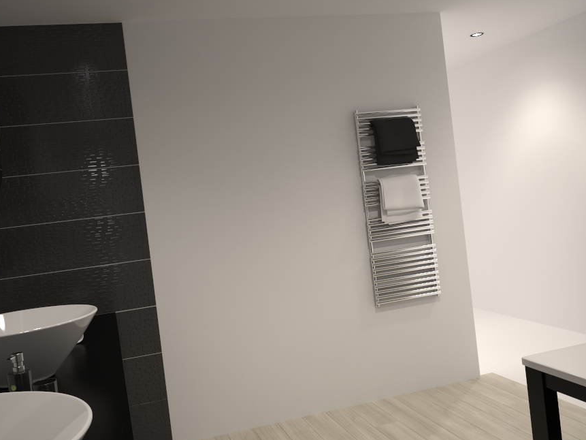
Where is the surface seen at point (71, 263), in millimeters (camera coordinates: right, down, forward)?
(-1267, 251, 3412)

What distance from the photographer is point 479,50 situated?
18.4 ft

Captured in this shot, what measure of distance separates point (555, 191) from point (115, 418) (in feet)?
14.7

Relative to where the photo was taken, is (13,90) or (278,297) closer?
(13,90)

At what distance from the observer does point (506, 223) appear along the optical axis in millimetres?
5820

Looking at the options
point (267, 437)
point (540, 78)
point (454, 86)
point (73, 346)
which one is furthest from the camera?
point (454, 86)

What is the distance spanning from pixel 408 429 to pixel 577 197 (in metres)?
2.58

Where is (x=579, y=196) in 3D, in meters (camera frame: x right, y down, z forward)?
(2.29, -0.19, 4.90)

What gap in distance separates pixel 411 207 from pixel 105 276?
1965 millimetres

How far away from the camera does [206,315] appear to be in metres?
3.65

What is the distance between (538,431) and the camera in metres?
2.33

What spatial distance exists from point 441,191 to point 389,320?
94 cm

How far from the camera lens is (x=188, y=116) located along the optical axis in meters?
3.62

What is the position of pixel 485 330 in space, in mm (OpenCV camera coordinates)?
(1732, 995, 5504)

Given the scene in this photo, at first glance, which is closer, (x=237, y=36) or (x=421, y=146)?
(x=237, y=36)

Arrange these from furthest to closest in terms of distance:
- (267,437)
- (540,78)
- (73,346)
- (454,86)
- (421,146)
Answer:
1. (454,86)
2. (540,78)
3. (421,146)
4. (267,437)
5. (73,346)

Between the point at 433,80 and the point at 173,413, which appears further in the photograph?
the point at 433,80

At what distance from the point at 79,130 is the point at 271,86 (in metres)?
1.19

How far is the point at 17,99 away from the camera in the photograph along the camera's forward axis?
3.32m

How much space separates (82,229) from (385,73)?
217 centimetres

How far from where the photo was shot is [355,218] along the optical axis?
3.95 metres

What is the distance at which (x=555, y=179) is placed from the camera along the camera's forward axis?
5136 mm

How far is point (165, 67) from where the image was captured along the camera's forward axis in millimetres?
3577
